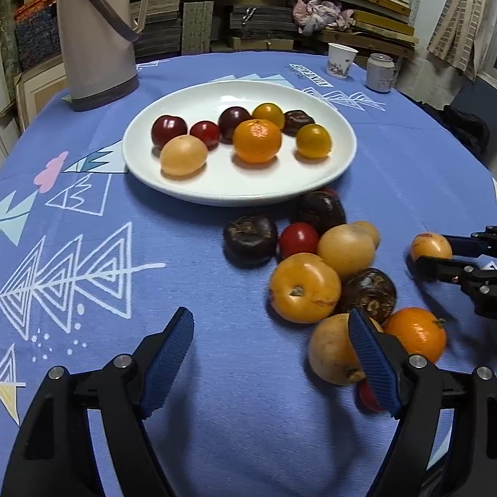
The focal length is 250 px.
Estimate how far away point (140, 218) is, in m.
0.202
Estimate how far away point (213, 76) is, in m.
0.426
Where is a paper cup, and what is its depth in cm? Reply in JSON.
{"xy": [340, 55], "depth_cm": 45.7}
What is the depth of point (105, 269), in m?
0.169
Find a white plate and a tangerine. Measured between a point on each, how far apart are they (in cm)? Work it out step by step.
White plate: pixel (223, 182), depth ≈ 22.7 cm
Tangerine: pixel (257, 139), depth ≈ 22.0 cm
Offset in the image plane ≈ 5.0 cm
Depth offset = 22.7 - 22.0 = 0.7 cm
Total distance = √(offset in the image plane² + depth offset²) = √(5.0² + 0.7²) = 5.0 cm
